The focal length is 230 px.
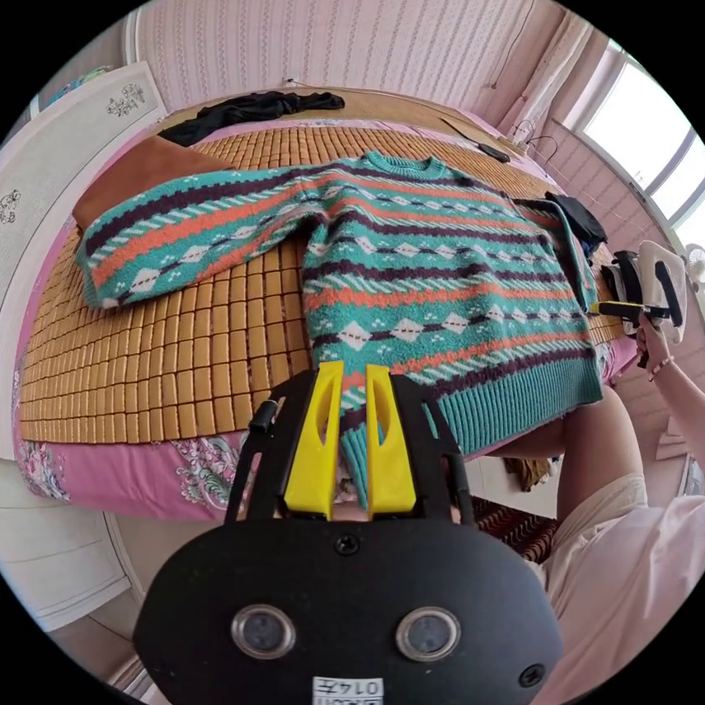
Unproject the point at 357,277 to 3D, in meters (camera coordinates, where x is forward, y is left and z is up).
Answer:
(0.252, -0.005, 0.084)

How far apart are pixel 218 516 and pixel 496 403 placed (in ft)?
1.141

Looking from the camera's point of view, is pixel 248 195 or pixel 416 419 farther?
pixel 248 195

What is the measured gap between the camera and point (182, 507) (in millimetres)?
181

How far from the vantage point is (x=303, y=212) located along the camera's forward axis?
263 millimetres

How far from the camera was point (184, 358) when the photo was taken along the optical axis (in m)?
0.221

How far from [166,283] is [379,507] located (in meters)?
0.314

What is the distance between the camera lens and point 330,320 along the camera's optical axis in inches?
8.88

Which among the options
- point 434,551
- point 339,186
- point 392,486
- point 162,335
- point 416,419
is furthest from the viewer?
point 339,186

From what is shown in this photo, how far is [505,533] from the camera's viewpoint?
27.8cm

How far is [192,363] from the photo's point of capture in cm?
22.2

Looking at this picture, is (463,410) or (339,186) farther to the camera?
(339,186)

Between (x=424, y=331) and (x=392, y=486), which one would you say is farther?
(x=424, y=331)

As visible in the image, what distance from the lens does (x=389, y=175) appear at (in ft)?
1.219

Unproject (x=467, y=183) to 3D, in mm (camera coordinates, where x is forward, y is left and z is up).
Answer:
(401, -253, 381)

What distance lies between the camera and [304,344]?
0.245 m

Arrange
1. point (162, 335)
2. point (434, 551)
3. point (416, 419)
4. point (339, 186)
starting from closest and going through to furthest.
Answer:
1. point (434, 551)
2. point (416, 419)
3. point (162, 335)
4. point (339, 186)

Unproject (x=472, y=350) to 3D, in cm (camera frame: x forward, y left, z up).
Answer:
(25.5, -14.3, 0.3)

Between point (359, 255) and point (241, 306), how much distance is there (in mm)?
152

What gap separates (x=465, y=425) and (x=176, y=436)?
1.028 feet

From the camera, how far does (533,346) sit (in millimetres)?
273

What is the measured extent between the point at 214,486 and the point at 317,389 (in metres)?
0.196

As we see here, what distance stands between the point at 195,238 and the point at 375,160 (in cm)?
36.8
